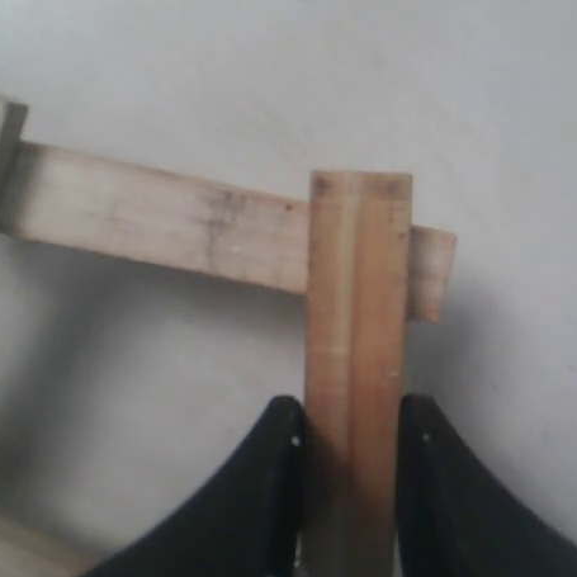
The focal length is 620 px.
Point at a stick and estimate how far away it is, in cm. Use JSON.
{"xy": [362, 209], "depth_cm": 9.7}
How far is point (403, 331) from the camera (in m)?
0.10
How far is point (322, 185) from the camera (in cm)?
9.7
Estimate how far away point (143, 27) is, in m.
0.15
